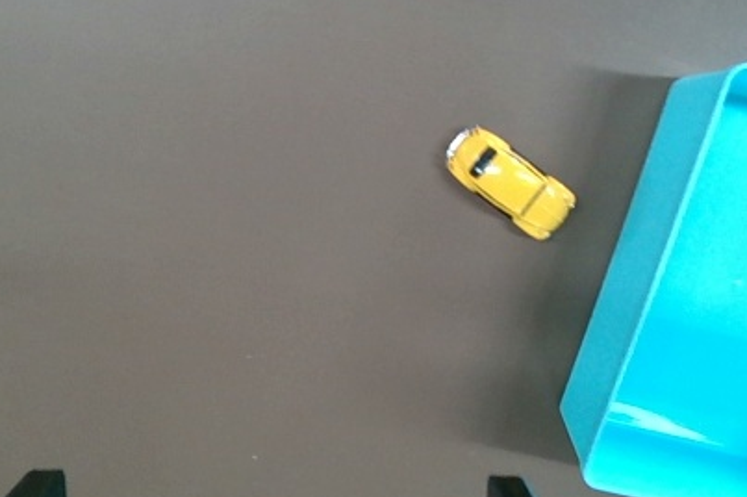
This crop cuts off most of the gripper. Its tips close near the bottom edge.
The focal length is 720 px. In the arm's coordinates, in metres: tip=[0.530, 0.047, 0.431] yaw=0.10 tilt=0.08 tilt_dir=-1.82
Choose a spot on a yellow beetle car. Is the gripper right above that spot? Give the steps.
Yellow beetle car: at (484, 164)
Where the gripper would land: (327, 200)
Error right in the image ≈ 0.123 m
Error up in the image ≈ 0.032 m
Image right, in the arm's axes = (cos(yaw), sin(yaw)) = (cos(0.10), sin(0.10)) = (0.995, 0.100)
Image up, in the arm's axes = (-sin(yaw), cos(yaw)) = (-0.100, 0.995)
Move = error right × image right + error up × image up = 0.123 × (0.995, 0.100) + 0.032 × (-0.100, 0.995) = (0.119, 0.044) m
Target = tip + move = (0.530, 0.047) + (0.119, 0.044) = (0.649, 0.091) m
Length of the move = √(0.119² + 0.044²) = 0.127 m
Lined up (within 0.02 m)? 0.127 ≥ 0.02, so no
